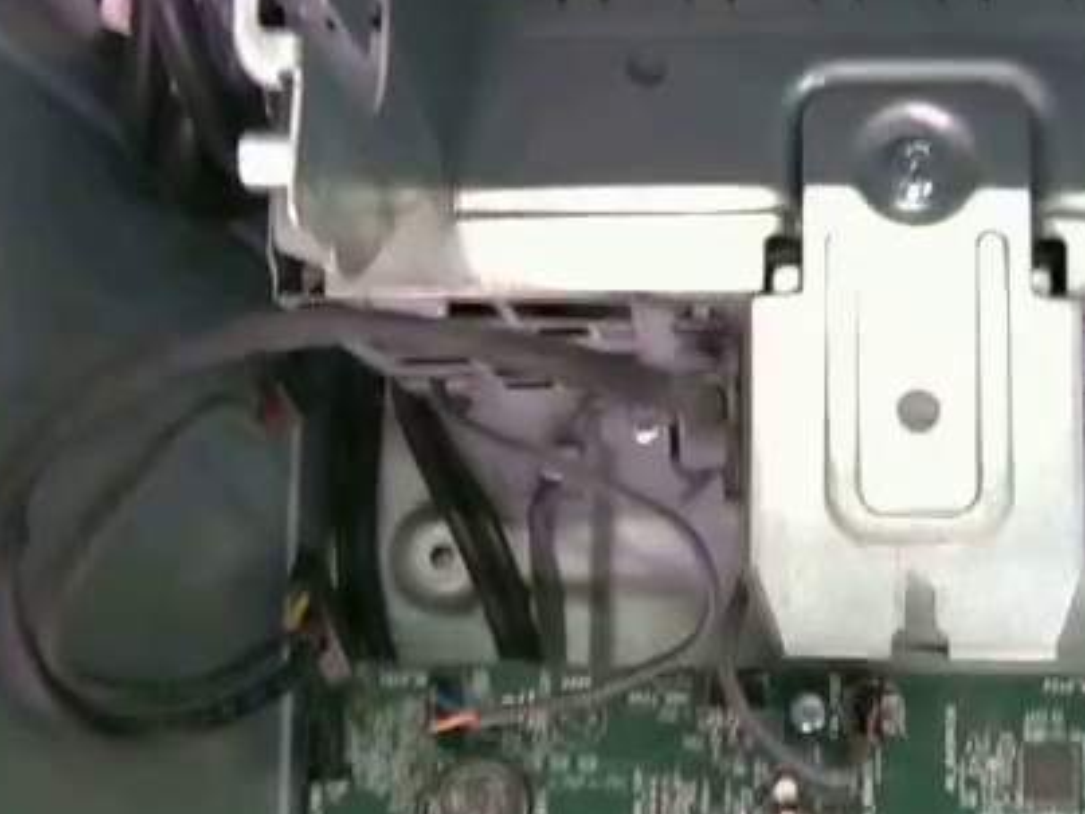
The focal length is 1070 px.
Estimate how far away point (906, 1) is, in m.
0.158
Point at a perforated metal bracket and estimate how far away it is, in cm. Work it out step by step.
Location: (911, 377)
Edge pixels: (915, 79), (915, 640)
Span in the image = 640 - 79 = 561 px
Real span ≈ 8.2 cm
Depth = focal length * real span / span in the image = 1070 * 8.2 / 561 = 15.6 cm
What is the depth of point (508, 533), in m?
0.253
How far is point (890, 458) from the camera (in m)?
0.152
